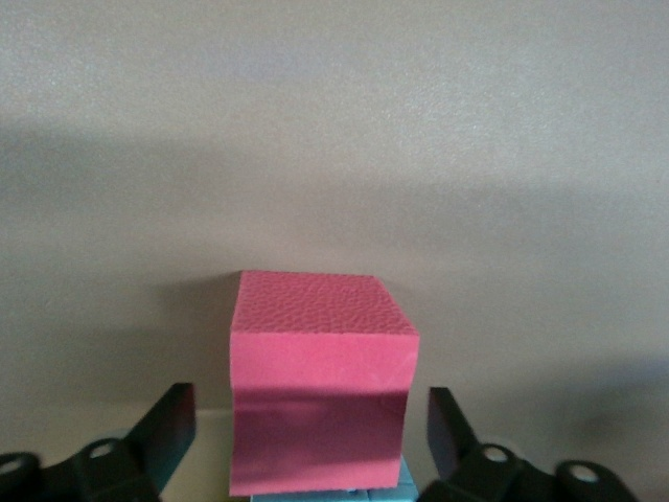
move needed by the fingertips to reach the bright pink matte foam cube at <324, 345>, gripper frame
right 6 millimetres / up 39 millimetres / back 41 millimetres

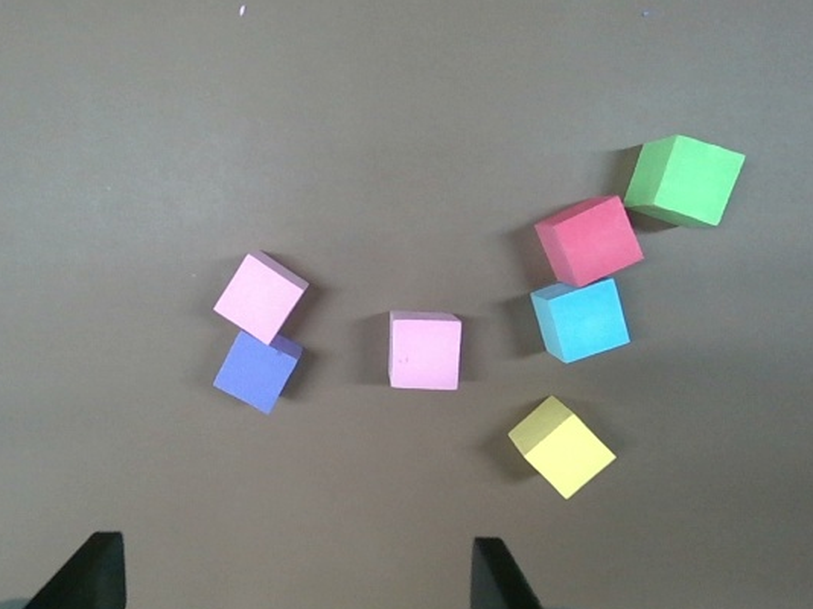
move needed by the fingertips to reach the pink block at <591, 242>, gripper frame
right 228 millimetres / up 119 millimetres / forward 353 millimetres

